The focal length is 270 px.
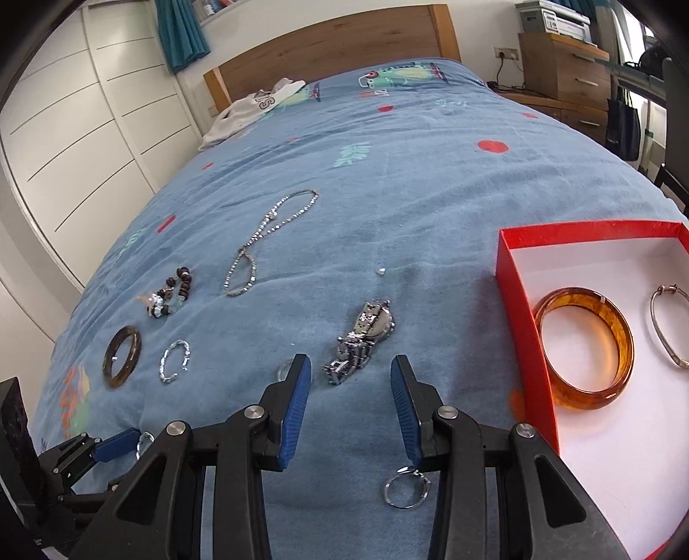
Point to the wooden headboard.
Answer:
[332, 43]

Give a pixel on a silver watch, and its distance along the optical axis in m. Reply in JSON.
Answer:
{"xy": [362, 340], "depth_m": 0.146}

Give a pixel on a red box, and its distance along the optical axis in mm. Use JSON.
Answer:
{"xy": [517, 310], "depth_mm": 115}

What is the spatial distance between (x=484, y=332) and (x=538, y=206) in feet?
0.48

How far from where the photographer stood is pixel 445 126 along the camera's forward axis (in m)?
0.37

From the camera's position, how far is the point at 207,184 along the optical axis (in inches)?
18.63

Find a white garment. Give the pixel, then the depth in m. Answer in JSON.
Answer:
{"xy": [254, 110], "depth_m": 0.999}

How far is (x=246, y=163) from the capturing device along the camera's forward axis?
1.569ft

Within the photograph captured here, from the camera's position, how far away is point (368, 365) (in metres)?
0.14

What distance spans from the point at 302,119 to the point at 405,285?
2.530 ft

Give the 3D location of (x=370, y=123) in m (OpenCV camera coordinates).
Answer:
(0.041, -0.348, 0.462)

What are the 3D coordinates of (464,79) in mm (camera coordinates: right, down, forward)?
(487, -916, 775)

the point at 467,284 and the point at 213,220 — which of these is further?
the point at 213,220

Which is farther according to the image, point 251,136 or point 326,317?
point 251,136

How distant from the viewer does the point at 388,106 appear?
0.56m

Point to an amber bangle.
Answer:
(586, 349)

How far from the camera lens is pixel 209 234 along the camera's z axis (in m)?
0.29

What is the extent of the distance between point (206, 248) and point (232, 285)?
0.313 ft

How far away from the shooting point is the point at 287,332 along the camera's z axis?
164 millimetres

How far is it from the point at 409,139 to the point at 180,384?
1.361 ft

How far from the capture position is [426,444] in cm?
6.3

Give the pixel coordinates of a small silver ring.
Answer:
(407, 489)
